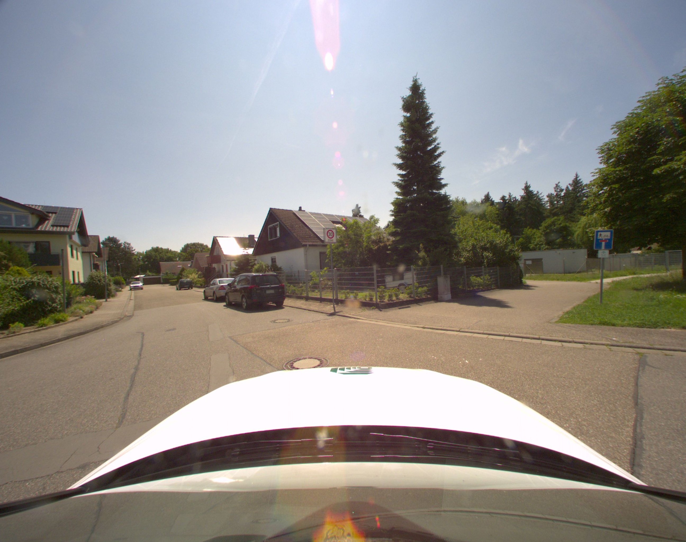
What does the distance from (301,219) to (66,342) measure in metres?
17.7

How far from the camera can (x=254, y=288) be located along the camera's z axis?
11.0 metres

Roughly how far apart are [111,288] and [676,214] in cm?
3960

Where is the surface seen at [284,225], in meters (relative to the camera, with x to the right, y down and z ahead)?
(-5.15, -3.60, 21.01)

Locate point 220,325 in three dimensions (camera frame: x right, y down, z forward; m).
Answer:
(-4.03, 1.76, 8.14)

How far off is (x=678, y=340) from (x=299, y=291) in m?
13.8

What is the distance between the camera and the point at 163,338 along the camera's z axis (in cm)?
674

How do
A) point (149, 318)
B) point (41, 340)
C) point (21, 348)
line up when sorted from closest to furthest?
point (21, 348) → point (41, 340) → point (149, 318)

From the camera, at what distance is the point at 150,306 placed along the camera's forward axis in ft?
51.5

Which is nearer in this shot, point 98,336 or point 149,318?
point 98,336

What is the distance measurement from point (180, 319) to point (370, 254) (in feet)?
37.5

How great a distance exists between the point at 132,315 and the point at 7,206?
24079mm

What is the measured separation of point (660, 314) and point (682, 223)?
8.26 m

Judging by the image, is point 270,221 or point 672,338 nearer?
point 672,338

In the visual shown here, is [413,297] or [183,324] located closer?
[183,324]

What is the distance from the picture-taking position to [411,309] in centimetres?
944

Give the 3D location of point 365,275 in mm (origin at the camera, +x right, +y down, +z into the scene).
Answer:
(1258, 410, 18362)

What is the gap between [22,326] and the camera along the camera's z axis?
351 inches

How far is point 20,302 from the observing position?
9.34m

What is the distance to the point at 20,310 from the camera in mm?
8498

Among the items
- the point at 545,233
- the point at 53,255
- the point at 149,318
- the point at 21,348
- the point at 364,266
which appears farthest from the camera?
the point at 545,233

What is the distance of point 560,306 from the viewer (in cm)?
926

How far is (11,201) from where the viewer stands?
74.4 feet
